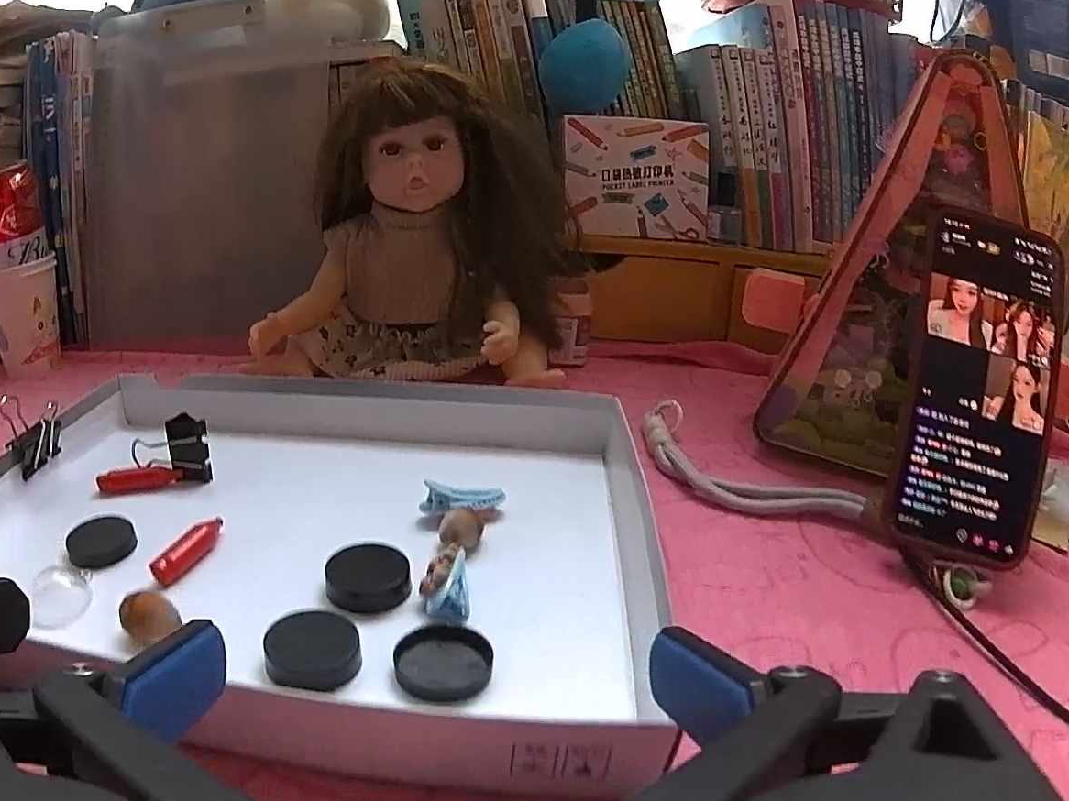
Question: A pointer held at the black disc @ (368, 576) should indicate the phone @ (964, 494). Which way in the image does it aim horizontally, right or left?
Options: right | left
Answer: right

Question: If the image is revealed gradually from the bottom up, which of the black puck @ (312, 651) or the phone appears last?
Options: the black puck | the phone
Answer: the phone

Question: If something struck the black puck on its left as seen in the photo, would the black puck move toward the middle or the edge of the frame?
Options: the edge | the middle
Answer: the middle

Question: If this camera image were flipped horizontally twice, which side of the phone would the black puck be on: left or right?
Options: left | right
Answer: left

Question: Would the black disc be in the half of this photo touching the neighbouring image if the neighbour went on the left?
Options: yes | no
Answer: yes

